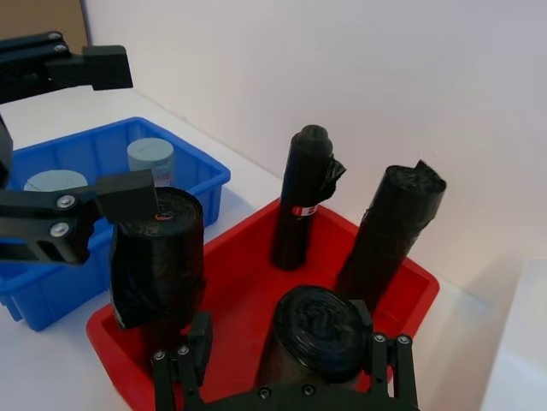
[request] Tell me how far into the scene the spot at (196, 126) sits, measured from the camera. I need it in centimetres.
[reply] Approx. 59.3 cm
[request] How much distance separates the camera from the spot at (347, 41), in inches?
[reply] Approx. 14.3 in
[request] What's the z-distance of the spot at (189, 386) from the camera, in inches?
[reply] Approx. 4.8 in
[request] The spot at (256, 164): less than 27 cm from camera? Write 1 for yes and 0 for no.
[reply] 0
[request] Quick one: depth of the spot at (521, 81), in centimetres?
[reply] Approx. 28.4 cm
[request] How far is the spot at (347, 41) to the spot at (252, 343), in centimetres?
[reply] Approx. 32.6 cm
